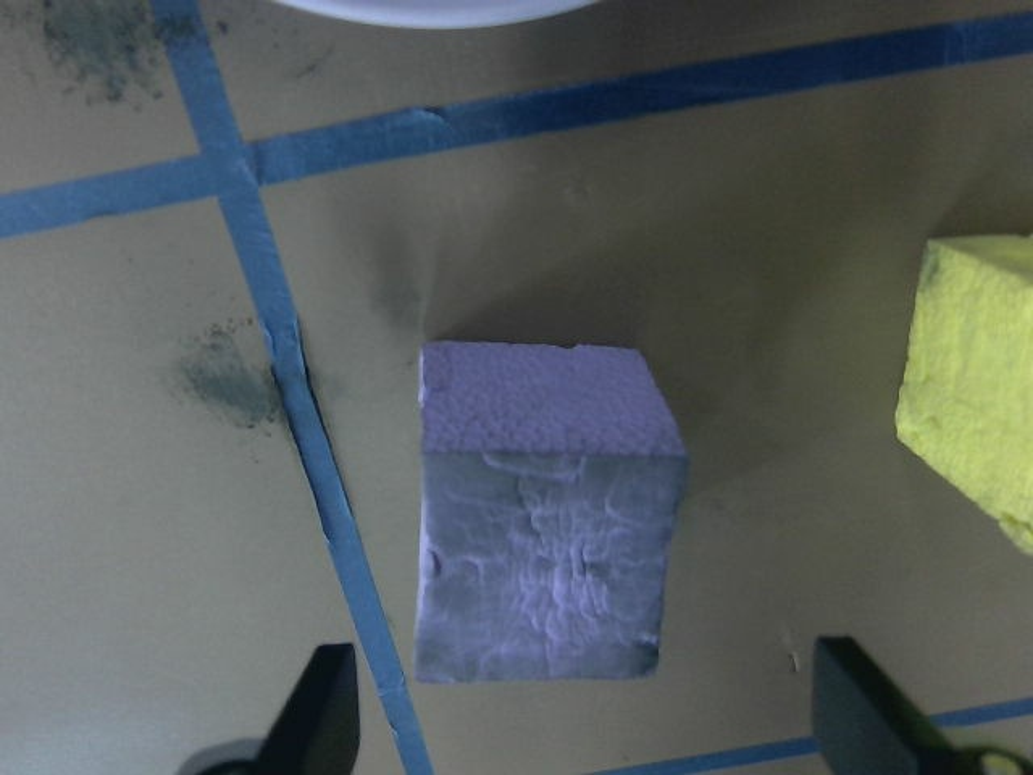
**Question:** So how far away from us is the yellow block at pixel (x=978, y=380) in this picture in m? Number only.
**Answer:** 0.182

**Question:** From this photo, how wide is the purple block at pixel (x=541, y=517) in m? Number only.
**Answer:** 0.053

**Question:** how big is the purple block at pixel (x=541, y=517) lengthwise
I need it in m. Number only.
**Answer:** 0.082

**Question:** How far apart, point to point, are the purple block at pixel (x=541, y=517) and the yellow block at pixel (x=978, y=380) in m? Number only.
**Answer:** 0.114

